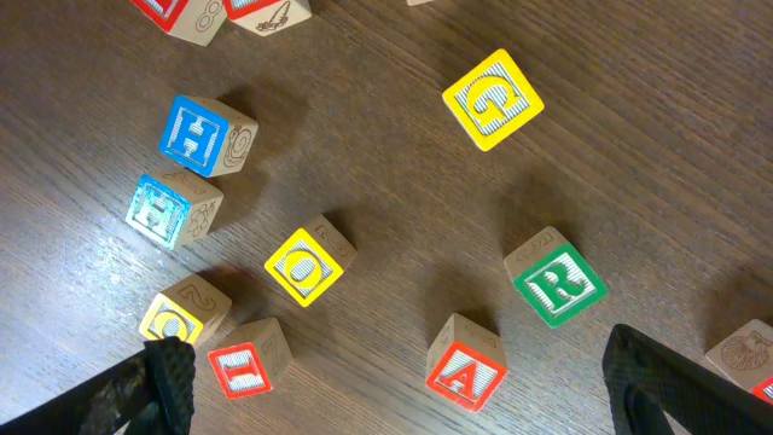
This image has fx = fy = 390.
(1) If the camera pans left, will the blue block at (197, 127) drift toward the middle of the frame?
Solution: Yes.
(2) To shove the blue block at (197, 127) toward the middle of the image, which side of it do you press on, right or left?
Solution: Left.
